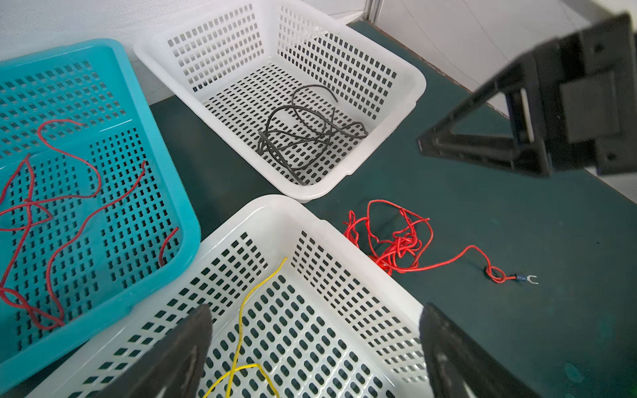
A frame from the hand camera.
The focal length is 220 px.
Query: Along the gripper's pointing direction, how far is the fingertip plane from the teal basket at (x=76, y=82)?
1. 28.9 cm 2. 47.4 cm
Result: 1. 28.9 cm
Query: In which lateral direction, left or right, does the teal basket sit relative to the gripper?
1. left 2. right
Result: 1. left
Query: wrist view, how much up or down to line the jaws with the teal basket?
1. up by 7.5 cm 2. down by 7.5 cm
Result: 1. up by 7.5 cm
